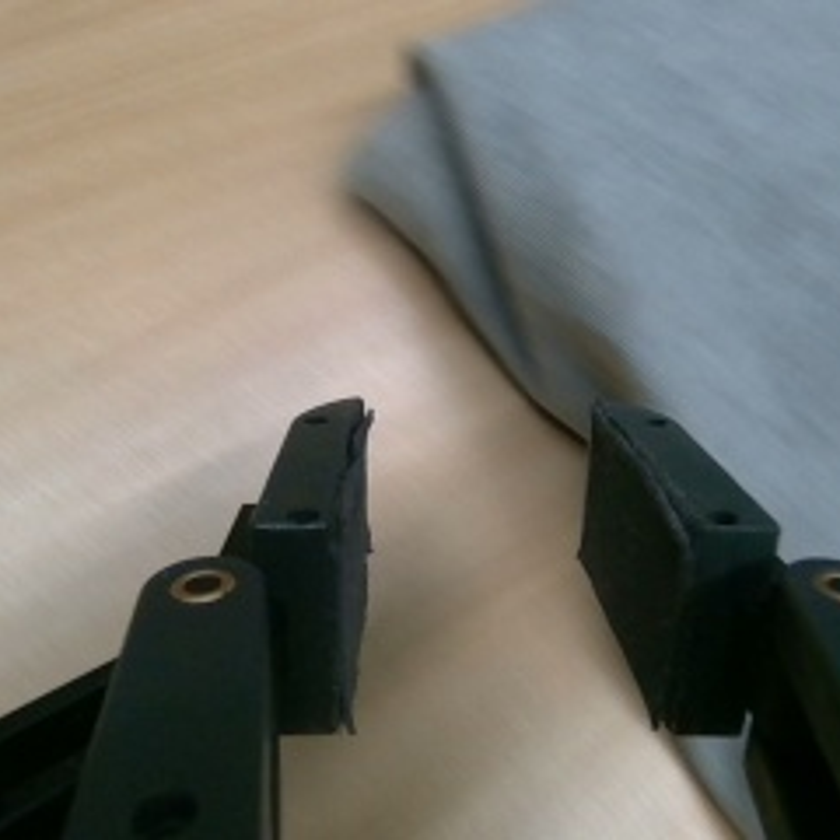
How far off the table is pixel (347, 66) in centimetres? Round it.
about 0cm
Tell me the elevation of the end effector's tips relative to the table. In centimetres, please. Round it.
about 2cm
